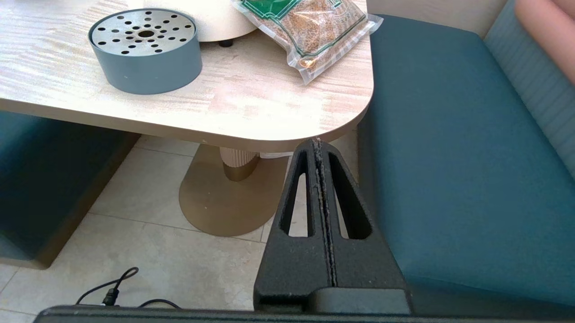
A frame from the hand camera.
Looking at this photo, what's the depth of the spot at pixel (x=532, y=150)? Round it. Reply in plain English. Depth: 75 centimetres.
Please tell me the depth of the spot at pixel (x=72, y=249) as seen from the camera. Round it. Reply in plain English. Roughly 92 centimetres.
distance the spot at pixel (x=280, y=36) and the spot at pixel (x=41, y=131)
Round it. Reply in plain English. It's about 73 centimetres.
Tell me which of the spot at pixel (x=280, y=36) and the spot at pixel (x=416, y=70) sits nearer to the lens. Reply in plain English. the spot at pixel (x=280, y=36)
